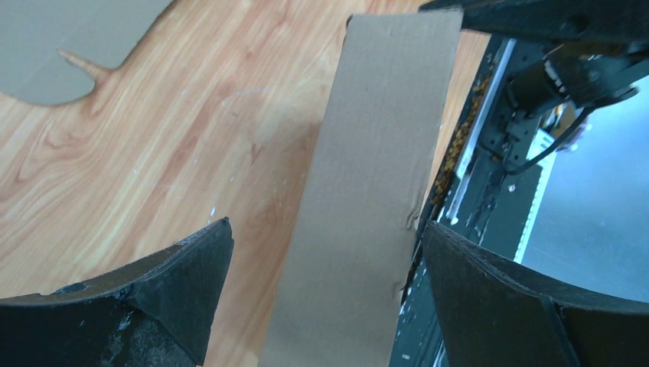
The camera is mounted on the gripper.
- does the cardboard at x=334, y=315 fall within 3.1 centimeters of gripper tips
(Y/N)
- N.
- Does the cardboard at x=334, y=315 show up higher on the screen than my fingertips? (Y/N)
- N.
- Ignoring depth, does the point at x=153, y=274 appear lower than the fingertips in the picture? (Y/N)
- Y.
